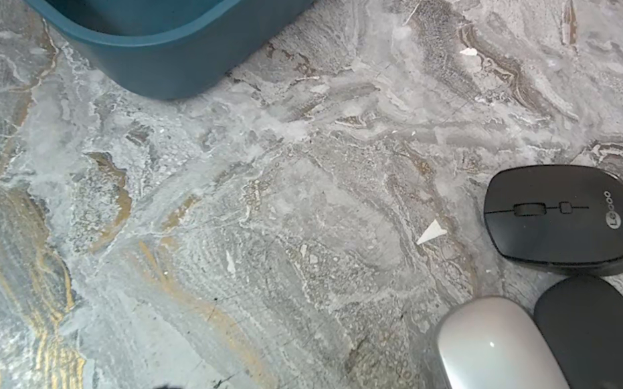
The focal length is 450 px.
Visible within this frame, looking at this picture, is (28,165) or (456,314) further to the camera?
(28,165)

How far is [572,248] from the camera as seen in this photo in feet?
0.74

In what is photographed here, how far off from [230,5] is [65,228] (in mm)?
136

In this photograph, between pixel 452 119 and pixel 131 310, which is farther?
pixel 452 119

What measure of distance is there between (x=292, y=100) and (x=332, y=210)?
0.239ft

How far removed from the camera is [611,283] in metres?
0.24

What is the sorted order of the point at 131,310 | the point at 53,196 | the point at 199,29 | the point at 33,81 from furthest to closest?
1. the point at 33,81
2. the point at 53,196
3. the point at 131,310
4. the point at 199,29

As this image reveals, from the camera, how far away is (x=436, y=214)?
259 mm

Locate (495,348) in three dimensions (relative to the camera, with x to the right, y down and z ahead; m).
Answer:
(0.091, 0.070, 0.213)

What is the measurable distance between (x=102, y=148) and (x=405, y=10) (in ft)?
0.69

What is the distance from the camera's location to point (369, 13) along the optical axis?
313mm

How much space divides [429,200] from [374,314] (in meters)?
0.07

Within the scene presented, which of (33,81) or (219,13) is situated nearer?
(219,13)

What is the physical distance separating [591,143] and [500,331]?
148mm

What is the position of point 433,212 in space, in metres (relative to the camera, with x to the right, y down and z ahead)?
(0.073, 0.010, 0.260)

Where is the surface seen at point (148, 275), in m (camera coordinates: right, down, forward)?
(-0.078, 0.037, 0.250)

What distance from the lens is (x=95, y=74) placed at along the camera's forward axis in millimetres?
293

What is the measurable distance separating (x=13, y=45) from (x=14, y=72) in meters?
0.02

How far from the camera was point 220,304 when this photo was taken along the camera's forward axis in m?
0.24

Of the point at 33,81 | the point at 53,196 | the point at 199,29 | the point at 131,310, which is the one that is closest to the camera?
the point at 199,29

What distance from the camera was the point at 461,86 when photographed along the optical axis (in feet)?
0.95

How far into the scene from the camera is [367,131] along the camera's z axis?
279mm

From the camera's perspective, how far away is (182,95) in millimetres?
275
